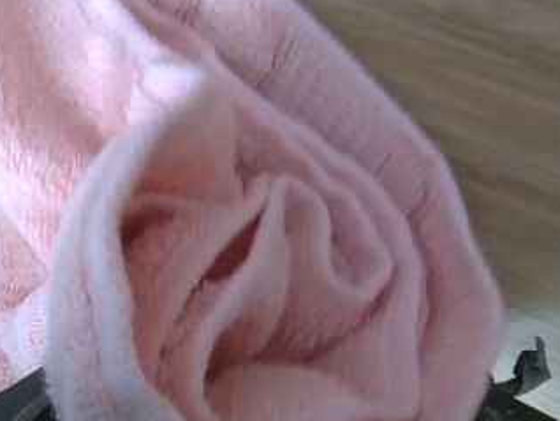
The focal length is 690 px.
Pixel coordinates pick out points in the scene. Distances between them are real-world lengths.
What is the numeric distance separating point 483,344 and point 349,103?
0.050 meters

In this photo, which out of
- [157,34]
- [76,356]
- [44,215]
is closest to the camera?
[76,356]

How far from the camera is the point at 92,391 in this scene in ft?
0.308

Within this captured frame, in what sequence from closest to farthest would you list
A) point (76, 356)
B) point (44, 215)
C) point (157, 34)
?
point (76, 356), point (157, 34), point (44, 215)

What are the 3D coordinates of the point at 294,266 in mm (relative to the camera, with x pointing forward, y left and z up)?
(115, -2, -10)

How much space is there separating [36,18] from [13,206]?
0.153 feet

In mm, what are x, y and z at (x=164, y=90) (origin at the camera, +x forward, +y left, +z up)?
(131, 22, 22)

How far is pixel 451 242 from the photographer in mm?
127

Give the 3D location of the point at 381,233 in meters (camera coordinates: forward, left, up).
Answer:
(0.125, -0.018, -0.004)

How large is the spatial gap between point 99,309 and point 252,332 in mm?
27

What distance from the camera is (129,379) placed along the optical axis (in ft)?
0.298

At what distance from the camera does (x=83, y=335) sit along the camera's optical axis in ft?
0.312

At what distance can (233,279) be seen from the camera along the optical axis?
0.362ft

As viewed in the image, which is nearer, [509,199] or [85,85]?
[509,199]

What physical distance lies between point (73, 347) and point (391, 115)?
2.77 inches

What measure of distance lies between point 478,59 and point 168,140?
54mm

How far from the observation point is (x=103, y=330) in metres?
0.093

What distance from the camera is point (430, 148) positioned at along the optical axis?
12.9 cm

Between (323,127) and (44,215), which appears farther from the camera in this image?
(44,215)

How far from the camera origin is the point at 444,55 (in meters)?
0.122

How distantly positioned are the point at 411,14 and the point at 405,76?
11 mm

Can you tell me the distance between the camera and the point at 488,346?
0.392 feet

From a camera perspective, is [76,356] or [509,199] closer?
[76,356]
